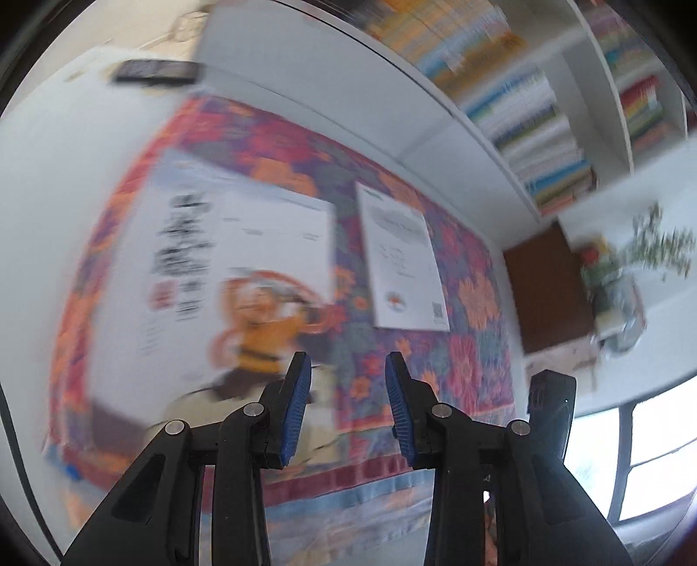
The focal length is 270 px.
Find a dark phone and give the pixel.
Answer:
(154, 72)

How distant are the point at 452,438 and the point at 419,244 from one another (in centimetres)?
39.8

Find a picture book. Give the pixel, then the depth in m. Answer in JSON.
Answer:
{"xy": [218, 278], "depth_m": 0.194}

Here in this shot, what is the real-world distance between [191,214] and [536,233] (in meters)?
0.906

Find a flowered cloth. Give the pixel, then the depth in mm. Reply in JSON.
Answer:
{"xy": [475, 301], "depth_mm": 500}

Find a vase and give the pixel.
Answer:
[623, 278]

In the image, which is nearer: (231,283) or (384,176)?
(231,283)

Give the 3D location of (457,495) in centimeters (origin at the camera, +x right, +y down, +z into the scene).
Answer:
(2.8, 5.1, 4.8)

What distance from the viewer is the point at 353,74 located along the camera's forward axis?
1.166 ft

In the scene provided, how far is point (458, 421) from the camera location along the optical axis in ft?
0.244

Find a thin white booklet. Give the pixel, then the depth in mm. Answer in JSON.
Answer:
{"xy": [403, 256], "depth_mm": 391}

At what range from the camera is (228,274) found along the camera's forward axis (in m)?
0.199

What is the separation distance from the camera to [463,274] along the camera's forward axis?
50.4 centimetres

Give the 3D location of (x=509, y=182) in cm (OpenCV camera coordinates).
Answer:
(41.4, -27.3, 54.8)

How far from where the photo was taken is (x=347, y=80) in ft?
1.206

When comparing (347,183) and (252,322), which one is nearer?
(252,322)

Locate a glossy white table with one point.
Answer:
(56, 209)

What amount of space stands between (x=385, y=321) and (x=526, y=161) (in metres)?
0.595

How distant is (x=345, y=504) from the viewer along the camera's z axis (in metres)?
0.210

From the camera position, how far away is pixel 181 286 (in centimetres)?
17.5

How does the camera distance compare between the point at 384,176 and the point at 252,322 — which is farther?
the point at 384,176

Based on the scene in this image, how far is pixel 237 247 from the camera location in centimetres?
21.1
